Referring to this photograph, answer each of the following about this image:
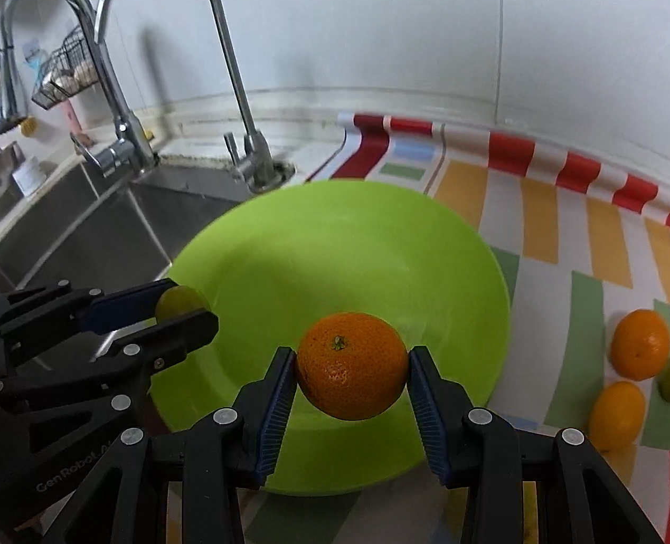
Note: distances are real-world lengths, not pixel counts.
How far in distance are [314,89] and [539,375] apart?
351 millimetres

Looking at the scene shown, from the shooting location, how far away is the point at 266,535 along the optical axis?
0.368ft

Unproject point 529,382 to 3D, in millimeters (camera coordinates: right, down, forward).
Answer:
(103, 60, 144)

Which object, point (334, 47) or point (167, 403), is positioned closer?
point (167, 403)

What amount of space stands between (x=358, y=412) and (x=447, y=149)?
0.271 meters

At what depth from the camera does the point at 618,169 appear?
19.7 cm

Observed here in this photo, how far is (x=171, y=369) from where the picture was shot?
166 mm

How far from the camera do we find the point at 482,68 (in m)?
0.228

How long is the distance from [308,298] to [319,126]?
0.235 m

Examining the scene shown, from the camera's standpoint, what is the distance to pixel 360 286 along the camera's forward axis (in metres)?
0.202

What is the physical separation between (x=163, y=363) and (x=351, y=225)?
162mm

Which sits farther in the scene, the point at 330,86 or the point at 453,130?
the point at 330,86

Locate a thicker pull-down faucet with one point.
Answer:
[3,84]

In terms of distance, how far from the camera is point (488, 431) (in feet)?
0.217

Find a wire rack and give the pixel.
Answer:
[64, 73]

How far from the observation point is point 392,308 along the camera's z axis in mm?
186

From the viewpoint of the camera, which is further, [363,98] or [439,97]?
[363,98]

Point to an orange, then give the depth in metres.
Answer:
[352, 366], 0.104 metres

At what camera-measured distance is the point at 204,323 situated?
0.462 ft

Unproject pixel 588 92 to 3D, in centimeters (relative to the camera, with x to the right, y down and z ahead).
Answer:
(21.9, -15.7, 18.6)
